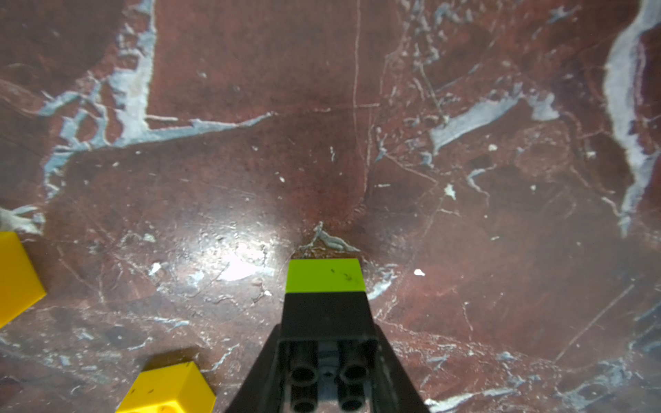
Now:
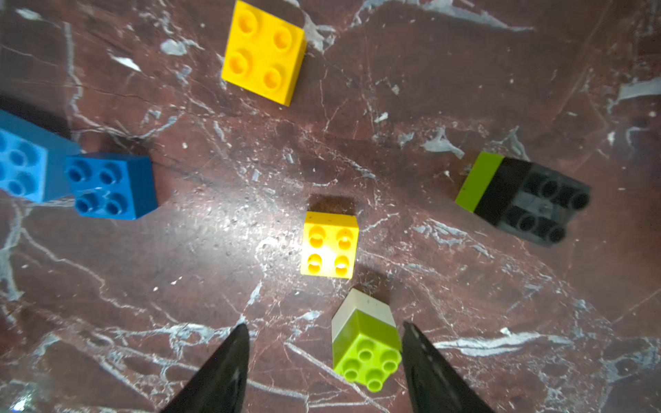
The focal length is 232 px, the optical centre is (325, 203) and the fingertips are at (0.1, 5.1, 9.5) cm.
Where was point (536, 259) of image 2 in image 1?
[427, 334]
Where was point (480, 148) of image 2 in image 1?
[288, 258]
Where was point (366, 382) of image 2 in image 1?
out of view
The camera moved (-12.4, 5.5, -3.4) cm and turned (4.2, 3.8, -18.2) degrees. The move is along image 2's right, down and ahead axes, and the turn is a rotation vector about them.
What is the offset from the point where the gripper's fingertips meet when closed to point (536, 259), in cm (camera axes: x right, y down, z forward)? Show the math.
Match in image 1: (427, 334)
Lens distortion: small
Corrected for the turn = (427, 334) rotated by (-4.2, -3.8, 18.2) degrees = (364, 378)
Disparity in x = 364 - 536 = -172 px
Pixels from centre = 364 - 325 = 39 px
Depth = (focal length * move right - pixels from centre * move ahead) / disparity = (232 * (-12.4) - 39 * (-3.4)) / (-172) = (-2876.8 - (-132.6)) / (-172) = -2744.2 / (-172) = 16.0 cm
Right of the camera ≈ 14.6 cm
Down from the camera ≈ 3.6 cm
Offset = (right, down, depth) - fingertips = (14.6, 3.6, 16.0) - (0.1, 5.1, 9.5) = (14.5, -1.5, 6.5) cm
Is that point where the fingertips would close? no
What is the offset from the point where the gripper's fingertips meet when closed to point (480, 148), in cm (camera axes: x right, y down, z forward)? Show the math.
Match in image 1: (288, 258)
Lens distortion: small
Corrected for the turn = (288, 258) rotated by (-4.2, -3.8, 18.2) degrees = (253, 260)
Disparity in x = 253 - 480 = -227 px
Pixels from centre = 253 - 325 = -72 px
Depth = (focal length * move right - pixels from centre * move ahead) / disparity = (232 * (-12.4) - (-72) * (-3.4)) / (-227) = (-2876.8 - 244.8) / (-227) = -3121.6 / (-227) = 13.8 cm
Right of the camera ≈ 9.2 cm
Down from the camera ≈ -3.0 cm
Offset = (right, down, depth) - fingertips = (9.2, -3.0, 13.8) - (0.1, 5.1, 9.5) = (9.1, -8.1, 4.3) cm
Is that point where the fingertips would close? no
